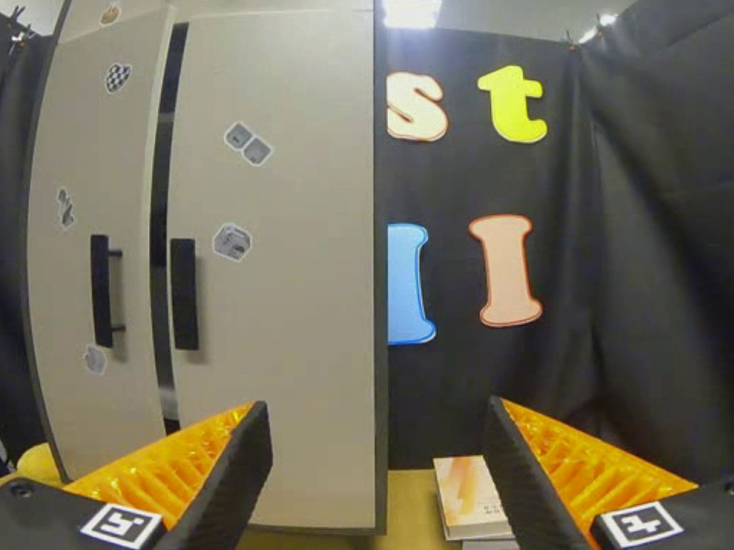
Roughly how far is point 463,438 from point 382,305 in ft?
2.35

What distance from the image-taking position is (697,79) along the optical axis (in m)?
0.68

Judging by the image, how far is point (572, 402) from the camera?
3.513 ft

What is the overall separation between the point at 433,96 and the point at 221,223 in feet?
2.73

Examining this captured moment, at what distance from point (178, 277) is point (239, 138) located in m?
0.19

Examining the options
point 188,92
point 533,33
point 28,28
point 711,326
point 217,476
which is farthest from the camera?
point 533,33

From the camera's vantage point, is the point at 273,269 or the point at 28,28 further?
the point at 28,28

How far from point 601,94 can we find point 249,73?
103.8 cm

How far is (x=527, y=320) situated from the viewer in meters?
1.08

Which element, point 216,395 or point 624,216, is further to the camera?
point 624,216

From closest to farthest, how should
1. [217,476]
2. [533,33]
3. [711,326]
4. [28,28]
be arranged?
[217,476], [711,326], [28,28], [533,33]

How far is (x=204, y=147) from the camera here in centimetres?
46.5

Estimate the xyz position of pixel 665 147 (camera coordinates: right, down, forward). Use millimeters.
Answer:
(678, -302, 829)

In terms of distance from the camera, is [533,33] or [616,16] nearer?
[616,16]

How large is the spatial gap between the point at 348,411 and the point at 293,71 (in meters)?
0.46

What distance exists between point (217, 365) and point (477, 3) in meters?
2.40

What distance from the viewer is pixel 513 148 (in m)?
1.11

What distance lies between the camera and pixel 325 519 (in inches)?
20.90

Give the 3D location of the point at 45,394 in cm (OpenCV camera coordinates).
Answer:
(-45.4, 21.3, 51.2)

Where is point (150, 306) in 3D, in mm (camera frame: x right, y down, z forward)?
(-245, 47, 476)

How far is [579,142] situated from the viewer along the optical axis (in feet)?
3.71

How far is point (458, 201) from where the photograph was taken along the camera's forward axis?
106.7 centimetres

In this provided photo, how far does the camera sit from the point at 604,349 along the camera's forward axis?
1.03 metres
